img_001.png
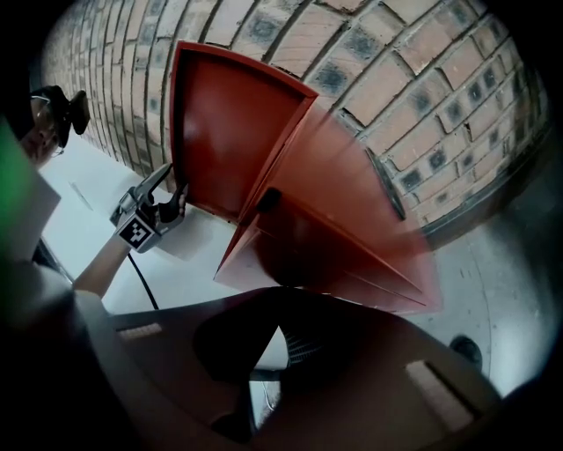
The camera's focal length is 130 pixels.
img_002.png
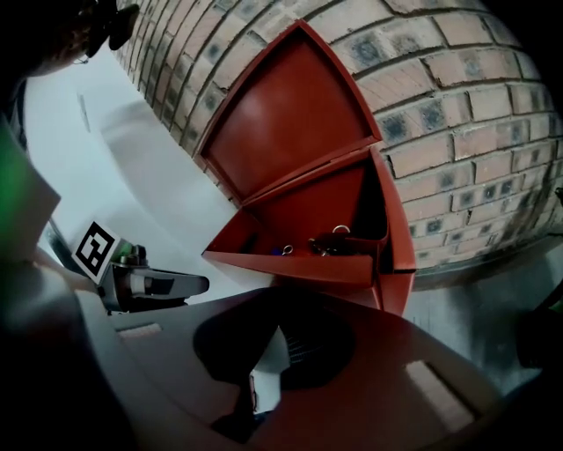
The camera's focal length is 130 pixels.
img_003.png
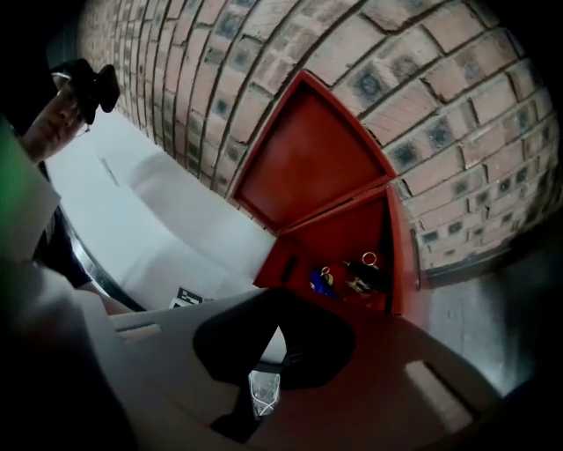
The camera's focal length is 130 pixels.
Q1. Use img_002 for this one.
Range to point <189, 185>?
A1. ~34.2 cm

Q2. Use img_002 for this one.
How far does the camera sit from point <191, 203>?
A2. ~34.2 cm

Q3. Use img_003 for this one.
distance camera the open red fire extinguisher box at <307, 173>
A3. ~23.9 cm

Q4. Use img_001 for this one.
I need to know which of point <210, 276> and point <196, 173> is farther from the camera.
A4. point <210, 276>

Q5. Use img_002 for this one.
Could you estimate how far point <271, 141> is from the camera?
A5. ~22.1 cm

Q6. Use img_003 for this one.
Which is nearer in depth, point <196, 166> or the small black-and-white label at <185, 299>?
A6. the small black-and-white label at <185, 299>

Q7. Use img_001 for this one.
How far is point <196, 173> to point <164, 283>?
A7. ~32.1 cm

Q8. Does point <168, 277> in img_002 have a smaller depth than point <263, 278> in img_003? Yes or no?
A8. yes

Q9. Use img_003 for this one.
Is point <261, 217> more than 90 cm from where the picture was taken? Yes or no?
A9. no

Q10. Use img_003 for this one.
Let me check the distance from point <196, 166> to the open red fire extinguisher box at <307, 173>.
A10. ~36.0 cm

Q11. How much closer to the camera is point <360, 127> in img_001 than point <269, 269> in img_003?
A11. 20.8 cm

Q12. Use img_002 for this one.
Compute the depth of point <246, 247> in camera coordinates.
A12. ~35.4 cm

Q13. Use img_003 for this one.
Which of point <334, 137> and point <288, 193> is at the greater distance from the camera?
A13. point <288, 193>

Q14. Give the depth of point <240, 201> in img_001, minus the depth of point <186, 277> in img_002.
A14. 18.2 cm

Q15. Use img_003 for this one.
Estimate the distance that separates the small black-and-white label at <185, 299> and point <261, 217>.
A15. ~30.3 cm

